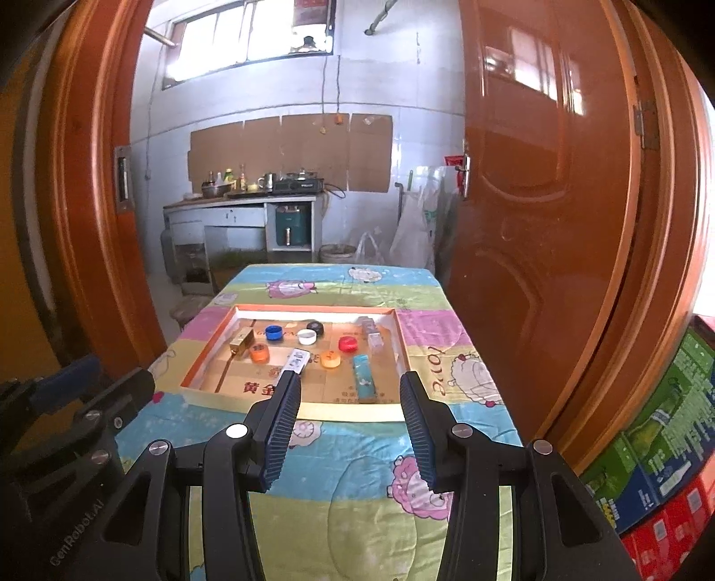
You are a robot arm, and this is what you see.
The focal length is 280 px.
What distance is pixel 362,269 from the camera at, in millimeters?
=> It's about 760 millimeters away.
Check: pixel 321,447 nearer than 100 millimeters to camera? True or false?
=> false
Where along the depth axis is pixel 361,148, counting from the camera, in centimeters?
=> 193.6 centimeters or so.
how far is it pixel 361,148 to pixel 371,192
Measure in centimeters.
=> Looks like 38.0 centimeters.
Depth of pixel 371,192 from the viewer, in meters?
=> It's 2.092 meters away.
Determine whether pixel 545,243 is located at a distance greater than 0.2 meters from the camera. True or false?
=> true
